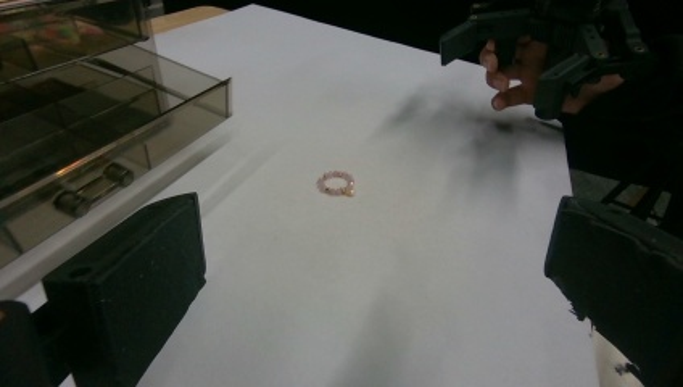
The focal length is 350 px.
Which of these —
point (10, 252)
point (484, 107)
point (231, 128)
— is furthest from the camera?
point (484, 107)

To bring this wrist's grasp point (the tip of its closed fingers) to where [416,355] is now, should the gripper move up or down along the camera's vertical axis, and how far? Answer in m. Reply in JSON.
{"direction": "down", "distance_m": 0.076}

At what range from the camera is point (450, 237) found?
0.803 ft

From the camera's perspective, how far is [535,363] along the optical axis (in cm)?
18.5

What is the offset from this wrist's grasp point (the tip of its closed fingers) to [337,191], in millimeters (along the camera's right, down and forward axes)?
(-13, -10, 149)

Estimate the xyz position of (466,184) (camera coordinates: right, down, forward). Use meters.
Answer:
(0.104, -0.008, 0.292)

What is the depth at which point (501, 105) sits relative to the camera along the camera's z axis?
35.4 centimetres

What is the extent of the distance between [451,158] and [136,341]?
295 millimetres

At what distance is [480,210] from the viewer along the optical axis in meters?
0.271

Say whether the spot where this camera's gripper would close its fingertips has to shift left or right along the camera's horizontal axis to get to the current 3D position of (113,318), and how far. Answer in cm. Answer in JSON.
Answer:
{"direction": "left", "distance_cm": 4.8}

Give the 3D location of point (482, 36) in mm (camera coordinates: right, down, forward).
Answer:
(124, -139, 307)

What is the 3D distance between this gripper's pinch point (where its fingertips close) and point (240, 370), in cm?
10.5

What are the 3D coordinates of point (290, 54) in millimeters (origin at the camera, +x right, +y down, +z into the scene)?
(-65, -178, 444)

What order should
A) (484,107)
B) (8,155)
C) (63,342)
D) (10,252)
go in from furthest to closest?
(484,107)
(8,155)
(10,252)
(63,342)

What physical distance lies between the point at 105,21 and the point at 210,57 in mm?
199

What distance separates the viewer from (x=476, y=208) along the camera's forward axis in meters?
0.271

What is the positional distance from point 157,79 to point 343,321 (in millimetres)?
218

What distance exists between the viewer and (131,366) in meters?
0.062

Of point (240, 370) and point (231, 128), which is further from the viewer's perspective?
point (231, 128)

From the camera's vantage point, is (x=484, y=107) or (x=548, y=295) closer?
(x=548, y=295)

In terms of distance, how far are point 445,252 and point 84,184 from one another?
208 mm

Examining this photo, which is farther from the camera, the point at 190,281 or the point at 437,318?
the point at 437,318

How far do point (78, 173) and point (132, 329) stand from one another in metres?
0.132

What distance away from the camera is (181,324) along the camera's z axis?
17.3cm

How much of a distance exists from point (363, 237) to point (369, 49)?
351mm

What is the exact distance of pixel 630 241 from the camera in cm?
6.2

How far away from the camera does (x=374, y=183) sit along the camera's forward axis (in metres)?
0.276
